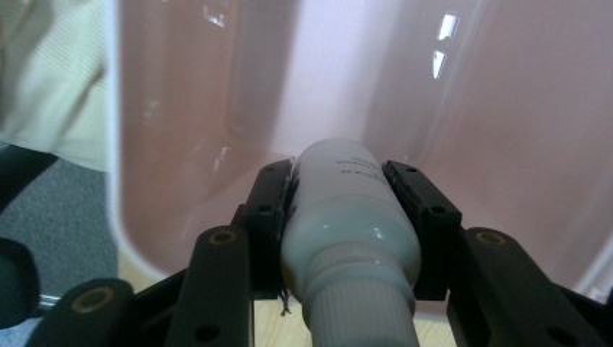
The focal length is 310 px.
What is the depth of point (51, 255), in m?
0.965
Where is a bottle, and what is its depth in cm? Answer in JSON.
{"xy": [350, 243], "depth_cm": 6.8}
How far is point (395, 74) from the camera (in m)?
0.196
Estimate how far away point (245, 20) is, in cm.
18.2
